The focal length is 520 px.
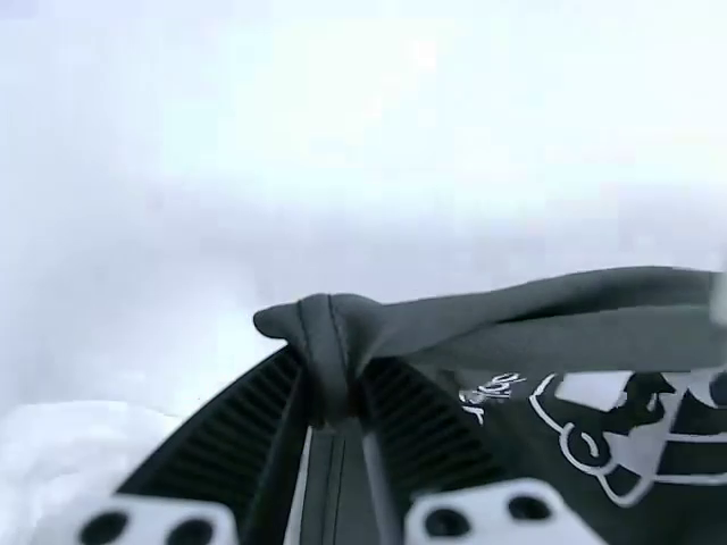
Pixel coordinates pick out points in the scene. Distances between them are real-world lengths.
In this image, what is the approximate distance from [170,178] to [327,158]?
0.293 feet

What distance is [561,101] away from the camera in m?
0.287

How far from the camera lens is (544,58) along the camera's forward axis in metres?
0.291

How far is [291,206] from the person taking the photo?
11.26 inches

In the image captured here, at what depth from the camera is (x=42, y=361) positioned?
0.918 ft

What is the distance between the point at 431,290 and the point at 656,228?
0.400ft

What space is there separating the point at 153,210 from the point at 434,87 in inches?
6.77

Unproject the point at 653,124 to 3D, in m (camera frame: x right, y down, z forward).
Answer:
(0.164, -0.077, 0.281)

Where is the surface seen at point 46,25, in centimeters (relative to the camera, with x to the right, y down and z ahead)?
(-18.5, -14.6, 31.3)

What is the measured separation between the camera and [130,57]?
0.306 meters

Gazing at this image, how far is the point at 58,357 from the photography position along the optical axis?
0.280 meters

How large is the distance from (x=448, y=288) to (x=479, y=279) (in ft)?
0.057

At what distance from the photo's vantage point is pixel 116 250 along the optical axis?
28.7 cm

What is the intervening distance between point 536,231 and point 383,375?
19.1cm

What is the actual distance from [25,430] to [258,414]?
0.242 meters

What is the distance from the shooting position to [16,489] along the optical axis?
0.889 ft

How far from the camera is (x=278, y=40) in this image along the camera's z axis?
30.2 centimetres

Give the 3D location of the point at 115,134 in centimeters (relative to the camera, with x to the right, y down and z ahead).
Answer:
(-13.6, -7.6, 29.9)
